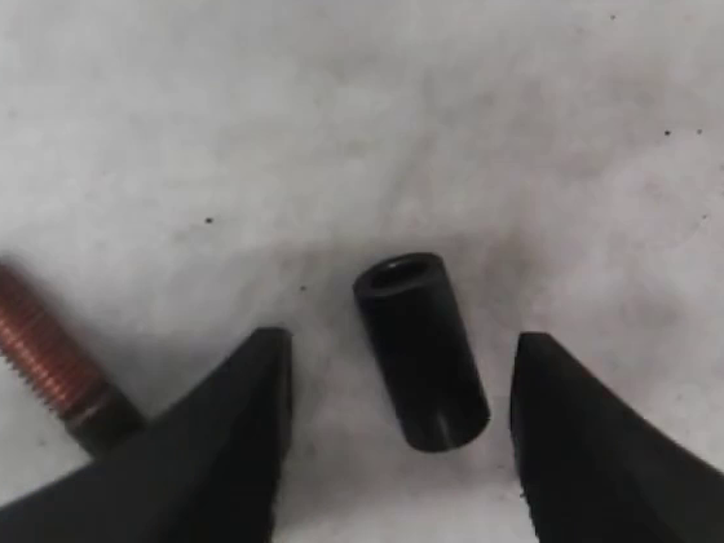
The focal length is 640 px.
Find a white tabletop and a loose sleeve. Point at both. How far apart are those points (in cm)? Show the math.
White tabletop: at (525, 63), depth ≈ 12.7 cm
Loose sleeve: at (422, 351), depth ≈ 11.1 cm
Difference in the image plane ≈ 5.7 cm
Depth difference = 12.7 - 11.1 = 1.6 cm
Straight-line distance = √(difference in the image plane² + depth difference²) = √(5.7² + 1.6²) = 5.9 cm
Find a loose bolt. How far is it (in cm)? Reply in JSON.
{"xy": [40, 343], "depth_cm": 10.4}
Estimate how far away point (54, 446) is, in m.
0.112
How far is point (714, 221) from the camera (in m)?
0.146
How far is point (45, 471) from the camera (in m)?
0.112
